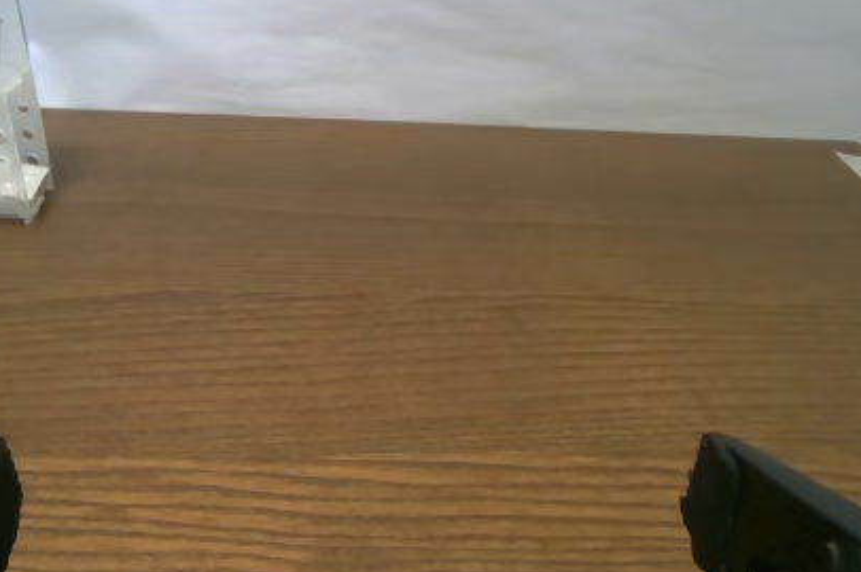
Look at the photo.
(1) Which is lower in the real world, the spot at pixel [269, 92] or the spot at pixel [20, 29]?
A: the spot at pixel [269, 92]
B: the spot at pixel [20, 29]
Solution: A
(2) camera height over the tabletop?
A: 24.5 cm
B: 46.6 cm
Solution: A
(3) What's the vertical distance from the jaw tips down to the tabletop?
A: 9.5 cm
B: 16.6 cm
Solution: B
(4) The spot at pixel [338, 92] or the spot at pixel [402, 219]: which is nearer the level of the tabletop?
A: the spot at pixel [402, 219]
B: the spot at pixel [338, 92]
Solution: A
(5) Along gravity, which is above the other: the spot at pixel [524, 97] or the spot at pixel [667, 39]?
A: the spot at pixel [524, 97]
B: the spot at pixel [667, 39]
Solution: B
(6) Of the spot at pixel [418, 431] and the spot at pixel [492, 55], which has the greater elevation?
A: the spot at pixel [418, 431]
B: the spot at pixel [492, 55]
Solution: B
